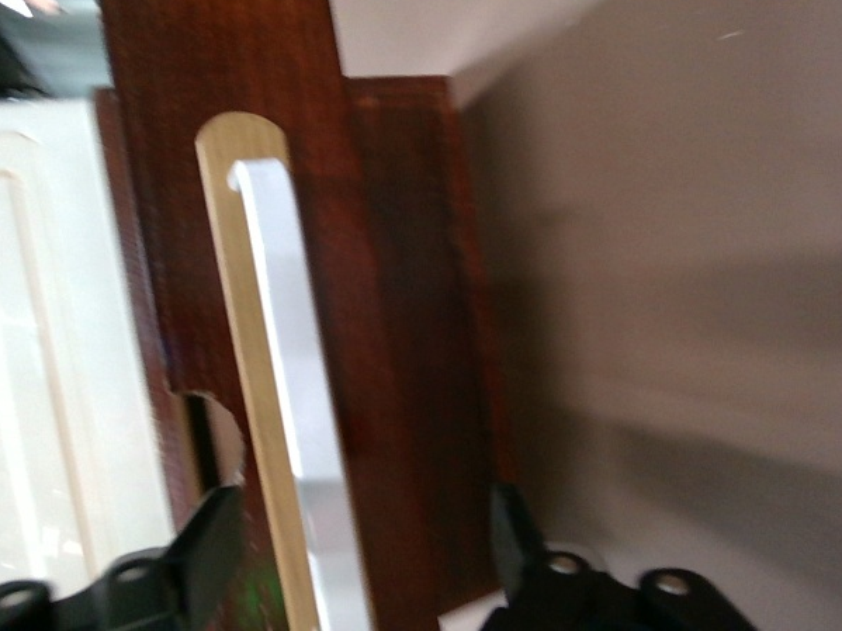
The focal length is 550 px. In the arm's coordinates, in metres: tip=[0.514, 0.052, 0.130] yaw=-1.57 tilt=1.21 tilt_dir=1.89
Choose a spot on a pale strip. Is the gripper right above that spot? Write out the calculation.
Pale strip: pixel (249, 378)
Going straight down, the gripper lands at: (359, 475)
Offset right in the image ≈ -0.020 m
Offset up in the image ≈ 0.029 m
Image right, in the arm's axes = (cos(yaw), sin(yaw)) = (cos(-1.57), sin(-1.57)) = (0.001, -1.000)
Image up, in the arm's axes = (-sin(yaw), cos(yaw)) = (1.000, 0.001)
Move = offset right × image right + offset up × image up = -0.020 × (0.001, -1.000) + 0.029 × (1.000, 0.001) = (0.029, 0.020) m
Goal = tip + move = (0.514, 0.052) + (0.029, 0.020) = (0.543, 0.072) m
Distance to move = √(0.029² + 0.020²) = 0.035 m
Lined up (within 0.02 m)? 0.035 ≥ 0.02, so no
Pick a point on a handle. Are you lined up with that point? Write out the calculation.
Handle: pixel (298, 420)
Going straight down, the gripper lands at: (359, 475)
Offset right in the image ≈ -0.006 m
Offset up in the image ≈ 0.021 m
Image right, in the arm's axes = (cos(yaw), sin(yaw)) = (cos(-1.57), sin(-1.57)) = (0.001, -1.000)
Image up, in the arm's axes = (-sin(yaw), cos(yaw)) = (1.000, 0.001)
Move = offset right × image right + offset up × image up = -0.006 × (0.001, -1.000) + 0.021 × (1.000, 0.001) = (0.021, 0.006) m
Goal = tip + move = (0.514, 0.052) + (0.021, 0.006) = (0.535, 0.058) m
Distance to move = √(0.021² + 0.006²) = 0.022 m
Lined up (within 0.02 m)? 0.022 ≥ 0.02, so no
